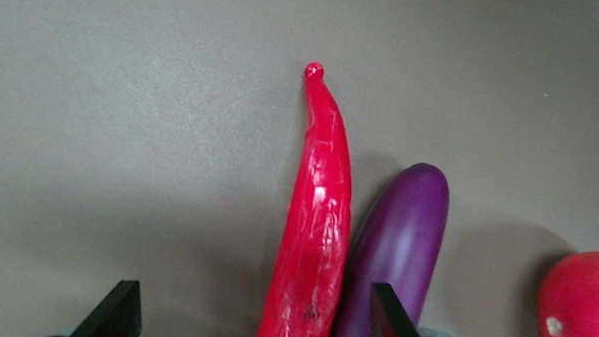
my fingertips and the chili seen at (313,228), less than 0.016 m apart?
No
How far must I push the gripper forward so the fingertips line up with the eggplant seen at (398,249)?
~12 mm
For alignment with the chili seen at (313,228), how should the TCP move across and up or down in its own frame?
Right: 24 mm / up: 25 mm
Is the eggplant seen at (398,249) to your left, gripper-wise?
No
